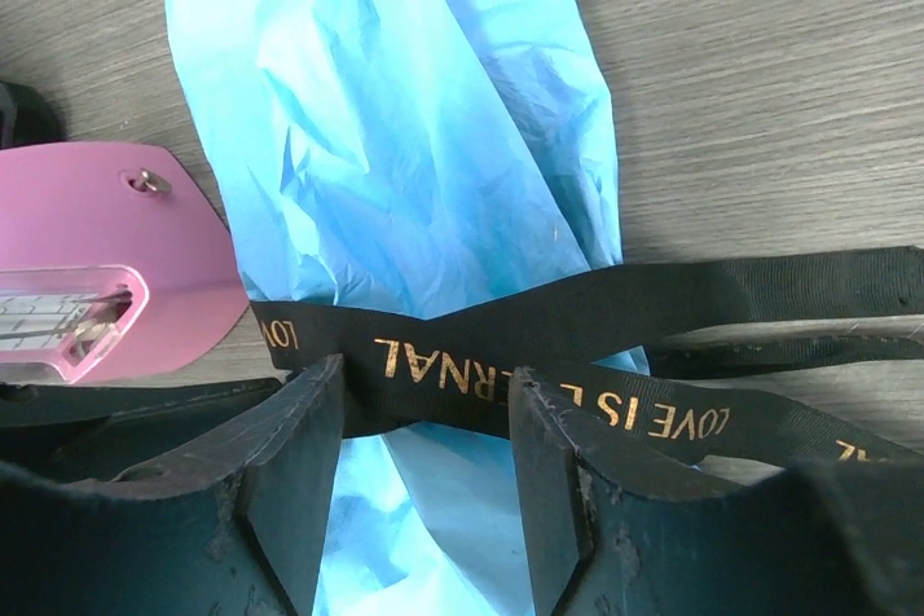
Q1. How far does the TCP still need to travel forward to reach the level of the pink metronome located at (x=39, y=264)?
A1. It's 6.8 cm.

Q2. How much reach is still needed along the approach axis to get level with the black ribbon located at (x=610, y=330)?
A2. Around 2.0 cm forward.

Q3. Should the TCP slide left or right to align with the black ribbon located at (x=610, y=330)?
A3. Right.

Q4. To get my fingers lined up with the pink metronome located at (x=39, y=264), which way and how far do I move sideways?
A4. Looks like 15.1 cm to the left.

